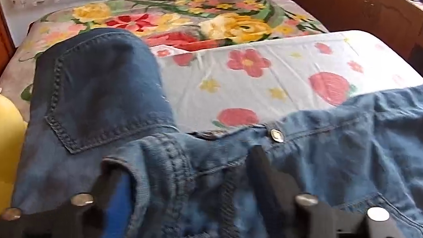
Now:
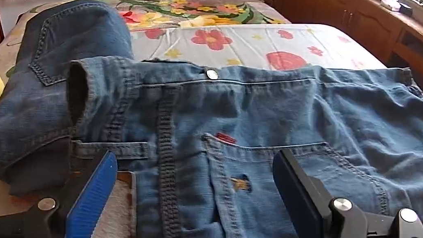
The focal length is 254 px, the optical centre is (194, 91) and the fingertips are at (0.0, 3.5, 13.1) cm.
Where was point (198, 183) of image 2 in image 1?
out of view
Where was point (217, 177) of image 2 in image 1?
out of view
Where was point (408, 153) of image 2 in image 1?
out of view
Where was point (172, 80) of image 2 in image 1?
[233, 158]
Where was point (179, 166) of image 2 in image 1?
out of view
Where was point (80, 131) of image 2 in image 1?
out of view
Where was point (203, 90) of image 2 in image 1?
[268, 159]
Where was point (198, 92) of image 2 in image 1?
[263, 163]
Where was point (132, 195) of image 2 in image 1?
out of view
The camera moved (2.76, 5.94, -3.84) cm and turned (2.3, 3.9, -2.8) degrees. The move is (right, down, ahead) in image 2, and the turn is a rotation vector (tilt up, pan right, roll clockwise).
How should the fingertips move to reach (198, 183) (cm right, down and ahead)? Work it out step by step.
In image 1: out of view, so can't triangulate
Depth by eye ≈ 15.8 cm
Right of the camera ≈ 0.2 cm
Down from the camera ≈ 6.0 cm
From the fingertips = (right, down, depth) − fingertips = (0.2, 6.0, 15.8) − (0.0, 3.5, 13.1) = (0.2, 2.5, 2.7) cm
If I closed now, would that point be between the fingertips? no
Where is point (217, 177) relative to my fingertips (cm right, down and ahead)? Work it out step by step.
In image 1: out of view, so can't triangulate
Depth by eye ≈ 16.6 cm
Right of the camera ≈ 1.6 cm
Down from the camera ≈ 5.9 cm
From the fingertips = (right, down, depth) − fingertips = (1.6, 5.9, 16.6) − (0.0, 3.5, 13.1) = (1.6, 2.4, 3.5) cm
If I closed now, would that point be between the fingertips? no
